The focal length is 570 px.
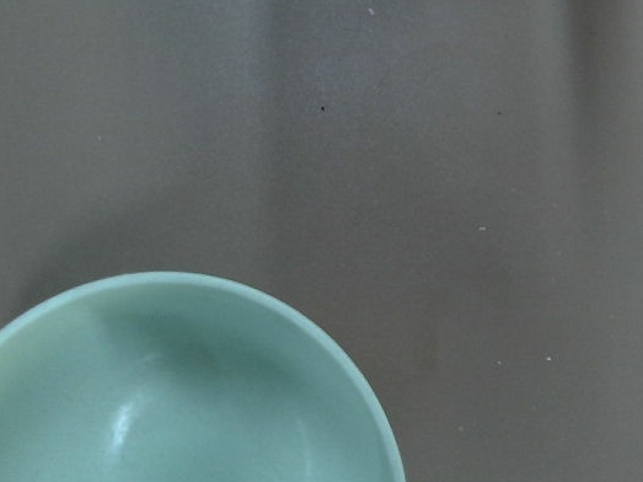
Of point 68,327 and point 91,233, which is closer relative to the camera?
point 68,327

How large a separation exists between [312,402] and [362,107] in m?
0.112

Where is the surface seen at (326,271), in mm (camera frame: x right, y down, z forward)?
(2, 11, 216)

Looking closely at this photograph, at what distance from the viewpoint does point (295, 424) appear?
0.203m

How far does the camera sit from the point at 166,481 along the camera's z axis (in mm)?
205

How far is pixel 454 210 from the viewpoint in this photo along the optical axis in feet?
0.714

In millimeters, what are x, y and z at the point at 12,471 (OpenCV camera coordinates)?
(-97, 73, 184)

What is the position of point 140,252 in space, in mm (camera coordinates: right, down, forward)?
(-68, 4, 216)

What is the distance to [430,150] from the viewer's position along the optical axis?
0.219 m

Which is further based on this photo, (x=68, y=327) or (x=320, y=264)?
(x=320, y=264)

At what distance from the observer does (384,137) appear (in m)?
0.220

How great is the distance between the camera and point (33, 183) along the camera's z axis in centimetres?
21.8

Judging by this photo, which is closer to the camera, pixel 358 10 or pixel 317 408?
pixel 317 408

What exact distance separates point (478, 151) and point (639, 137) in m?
0.065

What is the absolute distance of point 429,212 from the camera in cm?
21.8

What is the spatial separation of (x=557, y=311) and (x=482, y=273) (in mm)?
32

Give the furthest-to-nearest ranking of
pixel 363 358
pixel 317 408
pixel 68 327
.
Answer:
pixel 363 358 > pixel 317 408 > pixel 68 327

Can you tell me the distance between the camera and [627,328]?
0.215 metres

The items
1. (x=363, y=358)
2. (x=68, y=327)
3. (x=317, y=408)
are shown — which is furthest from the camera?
(x=363, y=358)

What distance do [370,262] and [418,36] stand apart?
92 mm

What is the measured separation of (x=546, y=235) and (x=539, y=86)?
5.9cm

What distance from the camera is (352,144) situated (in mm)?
219

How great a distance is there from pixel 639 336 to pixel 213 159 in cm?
17.7
